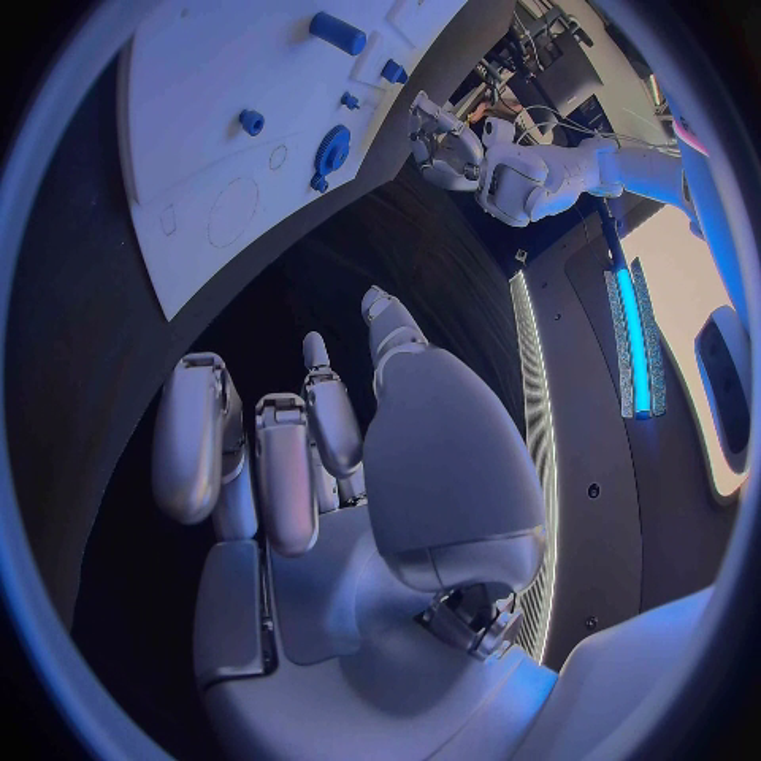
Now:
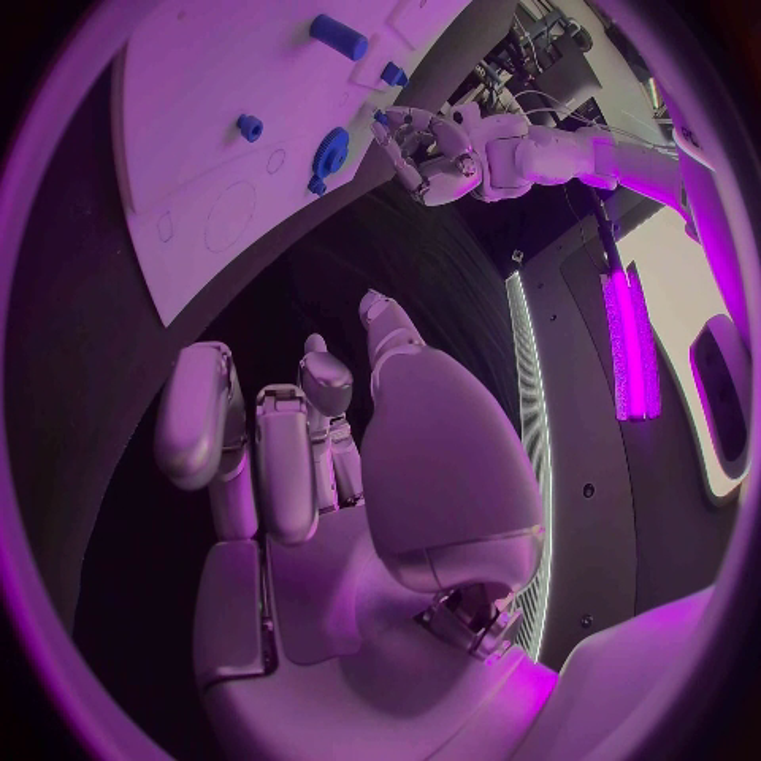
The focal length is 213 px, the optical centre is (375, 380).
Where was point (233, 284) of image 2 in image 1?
[236, 281]
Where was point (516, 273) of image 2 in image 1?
[519, 272]
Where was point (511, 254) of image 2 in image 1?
[515, 254]
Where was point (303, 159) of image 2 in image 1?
[305, 156]
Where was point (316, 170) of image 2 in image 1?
[318, 167]
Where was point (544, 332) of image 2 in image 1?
[548, 331]
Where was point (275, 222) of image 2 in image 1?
[277, 219]
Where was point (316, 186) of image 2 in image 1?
[318, 183]
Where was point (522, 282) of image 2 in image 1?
[526, 282]
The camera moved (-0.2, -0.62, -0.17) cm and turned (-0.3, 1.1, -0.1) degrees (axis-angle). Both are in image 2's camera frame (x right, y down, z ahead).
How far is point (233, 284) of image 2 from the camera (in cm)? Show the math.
In image 1: (236, 281)
Lens distortion: too large to triangulate
Depth by eye ≈ 25.8 cm
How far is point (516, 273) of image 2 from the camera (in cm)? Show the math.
In image 1: (519, 272)
Lens distortion: too large to triangulate
Depth by eye ≈ 267.0 cm
